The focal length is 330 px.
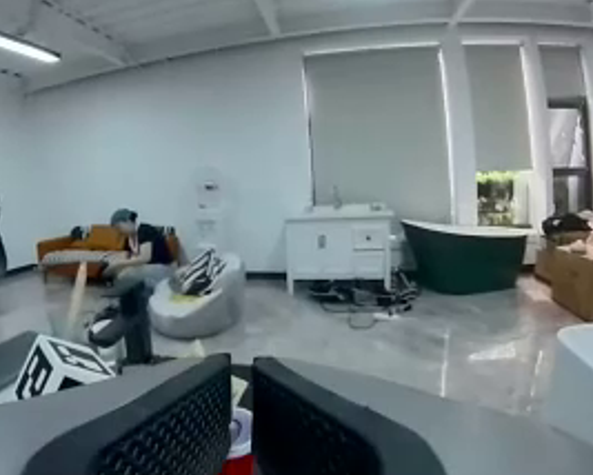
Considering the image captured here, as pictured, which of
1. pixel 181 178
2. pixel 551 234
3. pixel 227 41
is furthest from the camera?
pixel 181 178

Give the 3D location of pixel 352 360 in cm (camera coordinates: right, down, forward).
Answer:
(35.6, 77.7, 211.0)

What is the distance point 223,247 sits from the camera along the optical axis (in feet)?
12.304

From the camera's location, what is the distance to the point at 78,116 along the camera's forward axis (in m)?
3.615

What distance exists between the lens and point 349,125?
3.583 m

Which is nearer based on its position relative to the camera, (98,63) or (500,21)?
(500,21)

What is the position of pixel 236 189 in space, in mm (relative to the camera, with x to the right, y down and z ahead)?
(-668, -531, 3686)

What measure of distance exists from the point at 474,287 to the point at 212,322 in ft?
7.738

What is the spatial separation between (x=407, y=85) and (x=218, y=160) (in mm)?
2289

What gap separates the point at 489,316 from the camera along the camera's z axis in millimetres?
2550

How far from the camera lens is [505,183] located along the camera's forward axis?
11.907ft

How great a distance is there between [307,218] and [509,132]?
8.327 feet

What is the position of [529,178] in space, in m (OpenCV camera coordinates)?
(2.737, -0.603, 3.571)

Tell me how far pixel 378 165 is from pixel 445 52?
58.53 inches

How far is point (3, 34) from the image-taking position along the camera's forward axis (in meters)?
1.808

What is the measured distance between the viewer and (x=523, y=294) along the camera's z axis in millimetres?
2898

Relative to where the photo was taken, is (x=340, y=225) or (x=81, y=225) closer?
(x=340, y=225)

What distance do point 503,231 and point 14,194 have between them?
5.834 meters

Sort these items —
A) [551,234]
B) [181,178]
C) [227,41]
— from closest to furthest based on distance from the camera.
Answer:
[551,234] < [227,41] < [181,178]

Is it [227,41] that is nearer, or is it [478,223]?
[227,41]

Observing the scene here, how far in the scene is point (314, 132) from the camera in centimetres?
361.7

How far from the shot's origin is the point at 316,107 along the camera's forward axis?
356.0cm

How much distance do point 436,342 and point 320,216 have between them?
1.516 metres
